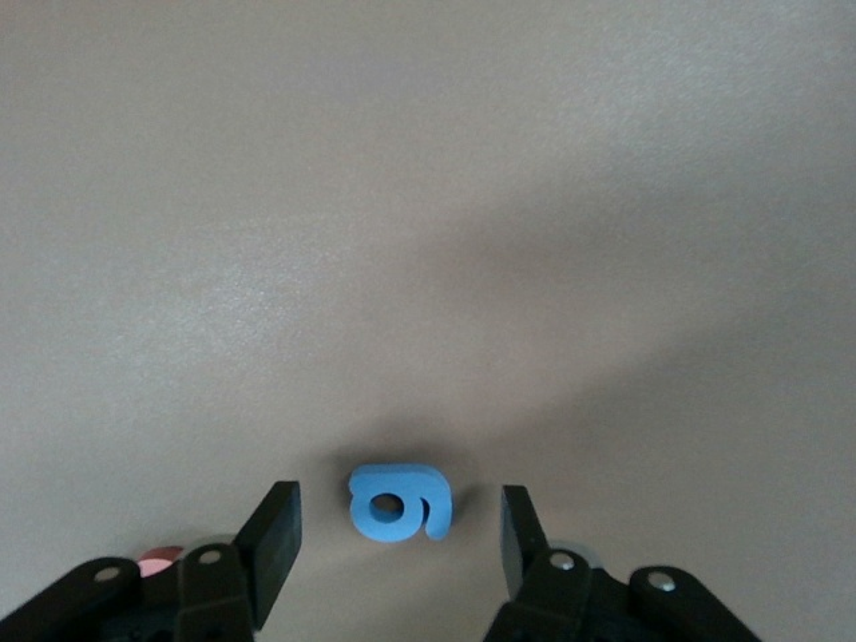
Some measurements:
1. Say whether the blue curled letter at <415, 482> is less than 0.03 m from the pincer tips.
Yes
